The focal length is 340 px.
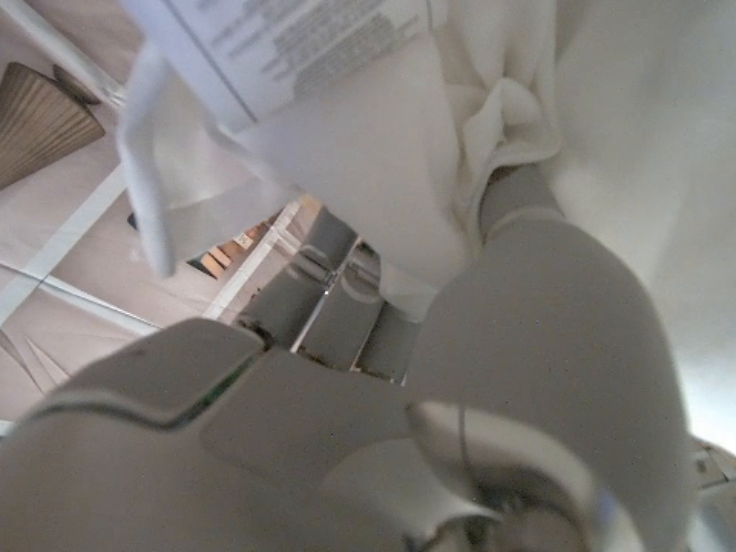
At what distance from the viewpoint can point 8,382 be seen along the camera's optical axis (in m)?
0.43

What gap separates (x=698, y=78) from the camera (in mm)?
81

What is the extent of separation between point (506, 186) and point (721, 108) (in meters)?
0.06

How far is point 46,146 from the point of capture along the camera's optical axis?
0.40 meters

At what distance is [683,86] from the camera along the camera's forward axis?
0.273 feet

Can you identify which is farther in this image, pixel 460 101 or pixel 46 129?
pixel 46 129

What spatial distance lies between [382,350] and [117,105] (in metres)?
0.45

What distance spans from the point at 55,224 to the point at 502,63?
49.9 cm

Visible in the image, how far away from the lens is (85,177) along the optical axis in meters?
0.42

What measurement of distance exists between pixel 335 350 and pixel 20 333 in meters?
0.48

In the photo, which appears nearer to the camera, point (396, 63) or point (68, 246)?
point (396, 63)

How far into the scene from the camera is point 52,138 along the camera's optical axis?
0.40 metres

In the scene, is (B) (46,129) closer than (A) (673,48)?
No

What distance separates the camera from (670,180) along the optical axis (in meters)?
0.09

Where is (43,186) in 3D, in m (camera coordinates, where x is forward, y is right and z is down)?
(0.409, -0.333, -0.085)

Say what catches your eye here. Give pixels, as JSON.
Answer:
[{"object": "cloth", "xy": [715, 201]}]

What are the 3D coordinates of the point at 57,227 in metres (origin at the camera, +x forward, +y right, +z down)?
(0.423, -0.332, -0.047)

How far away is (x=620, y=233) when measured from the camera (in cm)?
10.4
